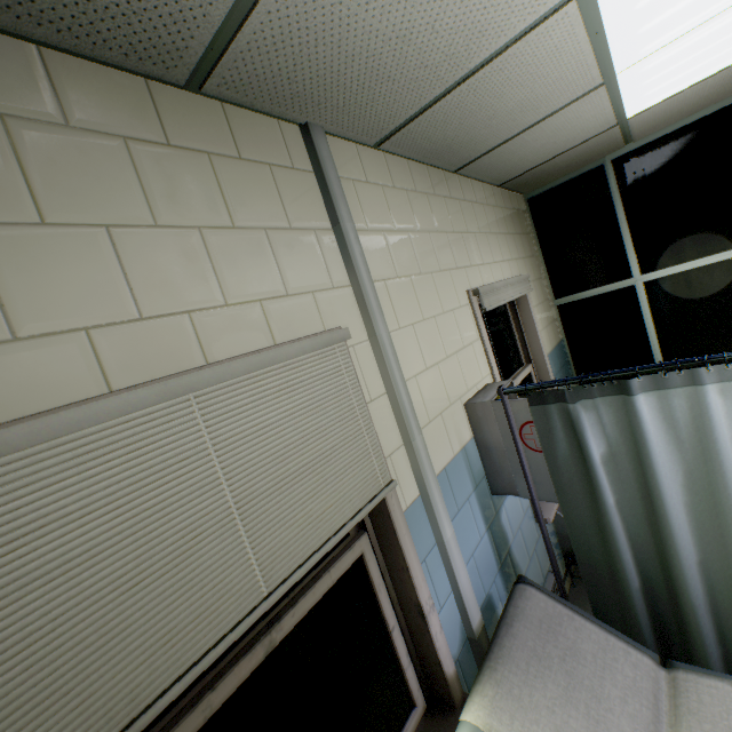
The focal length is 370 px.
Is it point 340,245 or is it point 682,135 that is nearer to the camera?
point 340,245

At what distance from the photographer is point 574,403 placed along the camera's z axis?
166 cm

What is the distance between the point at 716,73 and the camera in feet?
8.11

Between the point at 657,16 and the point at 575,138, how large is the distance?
4.26 feet

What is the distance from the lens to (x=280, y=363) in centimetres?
118

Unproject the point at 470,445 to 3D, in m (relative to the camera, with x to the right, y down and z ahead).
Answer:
(0.61, 0.46, 2.14)

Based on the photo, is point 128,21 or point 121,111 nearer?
point 128,21

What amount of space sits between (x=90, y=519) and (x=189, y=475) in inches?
8.1

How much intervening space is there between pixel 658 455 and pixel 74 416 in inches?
78.1

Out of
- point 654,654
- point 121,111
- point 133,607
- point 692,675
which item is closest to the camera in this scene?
point 133,607

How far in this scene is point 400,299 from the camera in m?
1.88

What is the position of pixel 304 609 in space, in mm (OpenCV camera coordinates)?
(-211, 839, 1263)

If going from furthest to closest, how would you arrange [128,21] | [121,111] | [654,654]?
[654,654]
[121,111]
[128,21]

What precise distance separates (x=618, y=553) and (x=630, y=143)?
374 centimetres

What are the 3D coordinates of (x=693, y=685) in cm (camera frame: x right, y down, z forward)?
(124, 121, 139)

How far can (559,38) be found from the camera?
152 cm

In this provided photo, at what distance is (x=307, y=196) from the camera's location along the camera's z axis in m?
1.51

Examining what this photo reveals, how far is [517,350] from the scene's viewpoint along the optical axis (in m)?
3.58

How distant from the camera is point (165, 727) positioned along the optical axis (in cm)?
94

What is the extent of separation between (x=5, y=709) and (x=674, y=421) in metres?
2.07

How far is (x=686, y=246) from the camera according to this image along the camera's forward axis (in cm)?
347

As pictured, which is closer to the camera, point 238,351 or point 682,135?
point 238,351

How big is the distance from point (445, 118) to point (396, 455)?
5.57ft
